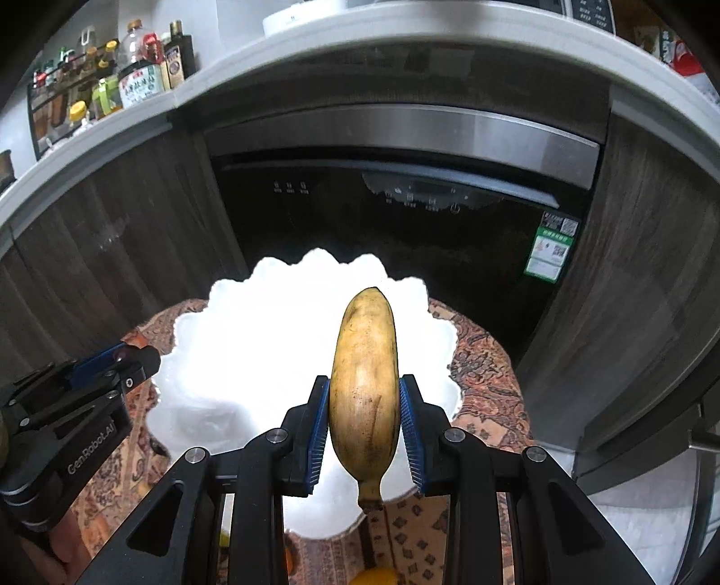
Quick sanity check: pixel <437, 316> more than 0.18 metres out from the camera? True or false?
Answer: True
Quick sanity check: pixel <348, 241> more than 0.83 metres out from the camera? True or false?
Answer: False
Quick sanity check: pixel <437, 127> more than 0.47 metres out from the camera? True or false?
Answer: False
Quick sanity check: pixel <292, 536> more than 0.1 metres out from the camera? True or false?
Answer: True
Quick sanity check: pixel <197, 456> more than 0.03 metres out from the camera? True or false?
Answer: True
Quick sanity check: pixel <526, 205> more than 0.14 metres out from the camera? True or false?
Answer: True
